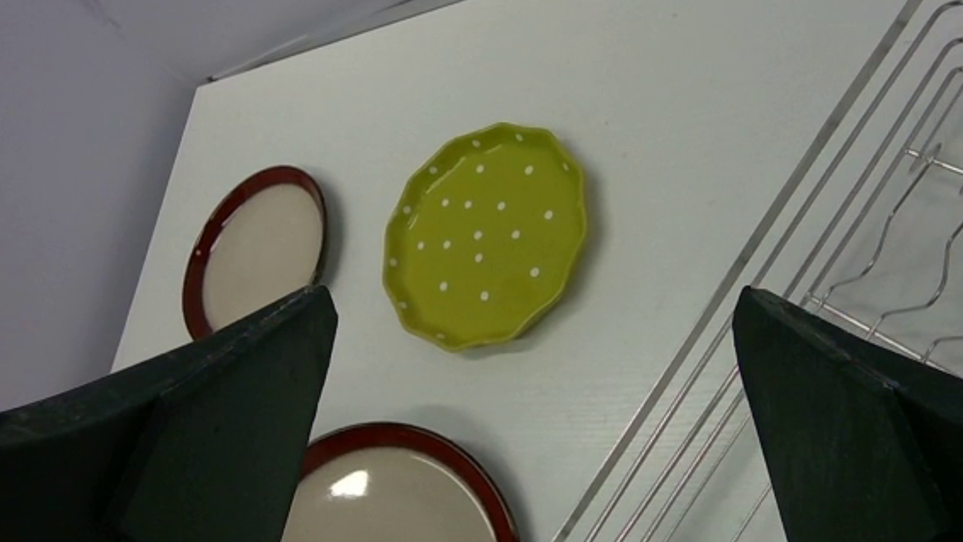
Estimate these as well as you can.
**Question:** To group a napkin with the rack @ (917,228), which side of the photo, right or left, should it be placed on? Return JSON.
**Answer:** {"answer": "right"}

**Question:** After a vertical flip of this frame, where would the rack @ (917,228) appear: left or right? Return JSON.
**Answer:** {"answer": "right"}

